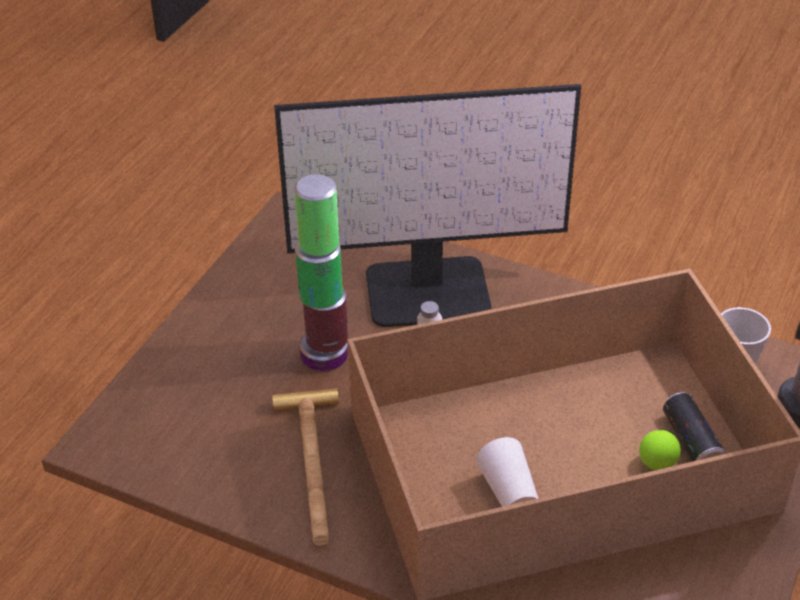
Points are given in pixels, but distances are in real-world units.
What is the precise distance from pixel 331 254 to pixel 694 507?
0.696 m

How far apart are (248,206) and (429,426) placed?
181.2 centimetres

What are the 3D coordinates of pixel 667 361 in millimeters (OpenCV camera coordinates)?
(468, 108, 2352)

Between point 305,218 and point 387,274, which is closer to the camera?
point 305,218

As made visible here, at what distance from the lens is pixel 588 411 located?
2.267 meters

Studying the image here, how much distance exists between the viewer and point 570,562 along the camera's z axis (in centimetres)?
203.8

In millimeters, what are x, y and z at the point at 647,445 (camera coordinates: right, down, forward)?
(394, 232, 2139)

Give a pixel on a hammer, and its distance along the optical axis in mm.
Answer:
(311,451), 2179 mm

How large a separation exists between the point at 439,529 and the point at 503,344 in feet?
1.520

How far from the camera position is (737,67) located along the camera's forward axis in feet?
14.544

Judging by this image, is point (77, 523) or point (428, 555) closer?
point (428, 555)

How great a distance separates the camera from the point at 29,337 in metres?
3.527

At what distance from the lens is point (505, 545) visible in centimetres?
196.1

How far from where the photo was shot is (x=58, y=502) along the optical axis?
3121 mm

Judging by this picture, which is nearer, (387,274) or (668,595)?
(668,595)

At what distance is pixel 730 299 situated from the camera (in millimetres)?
3606

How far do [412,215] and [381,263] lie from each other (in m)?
0.206

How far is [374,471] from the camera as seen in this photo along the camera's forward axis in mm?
2160
